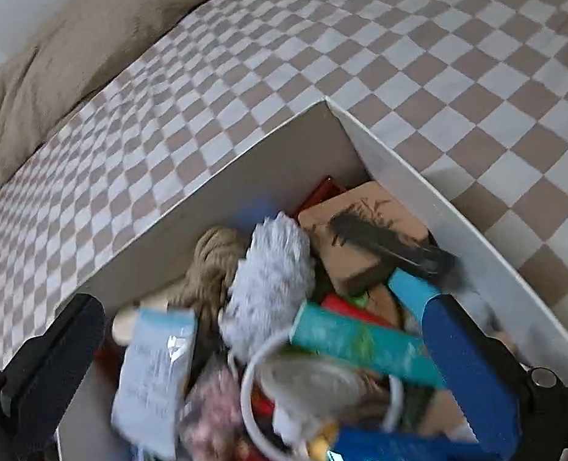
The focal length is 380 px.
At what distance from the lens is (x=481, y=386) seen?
7.5cm

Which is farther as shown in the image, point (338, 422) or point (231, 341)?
point (231, 341)

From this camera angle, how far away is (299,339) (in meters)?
0.18

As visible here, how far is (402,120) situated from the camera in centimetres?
31.8

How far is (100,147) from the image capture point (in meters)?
0.60

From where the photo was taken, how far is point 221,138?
0.44 metres

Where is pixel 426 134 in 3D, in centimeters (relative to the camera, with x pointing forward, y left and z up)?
(29.9, -12.3, 7.9)

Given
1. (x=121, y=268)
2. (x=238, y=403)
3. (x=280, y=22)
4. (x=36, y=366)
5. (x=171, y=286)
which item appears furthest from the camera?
(x=280, y=22)

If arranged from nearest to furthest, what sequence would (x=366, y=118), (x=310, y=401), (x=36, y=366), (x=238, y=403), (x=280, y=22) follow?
(x=36, y=366)
(x=310, y=401)
(x=238, y=403)
(x=366, y=118)
(x=280, y=22)

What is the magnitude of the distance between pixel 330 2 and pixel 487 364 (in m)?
0.55

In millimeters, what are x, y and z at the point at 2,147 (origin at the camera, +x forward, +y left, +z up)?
(772, 739, 198)

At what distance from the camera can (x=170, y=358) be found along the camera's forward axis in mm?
216

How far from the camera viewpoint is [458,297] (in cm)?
18.1

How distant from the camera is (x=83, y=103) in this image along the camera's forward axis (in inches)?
30.83

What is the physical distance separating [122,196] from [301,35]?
334 mm

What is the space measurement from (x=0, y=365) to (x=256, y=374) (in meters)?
0.55

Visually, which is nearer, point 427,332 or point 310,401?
point 427,332

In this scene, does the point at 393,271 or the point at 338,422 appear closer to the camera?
the point at 338,422

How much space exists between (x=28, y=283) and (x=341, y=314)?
1.838ft

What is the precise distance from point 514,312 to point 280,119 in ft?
1.07

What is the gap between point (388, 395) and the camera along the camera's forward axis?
0.17 metres

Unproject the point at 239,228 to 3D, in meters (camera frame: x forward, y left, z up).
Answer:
(0.265, 0.031, 0.001)

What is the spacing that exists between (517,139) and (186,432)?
1.008 feet
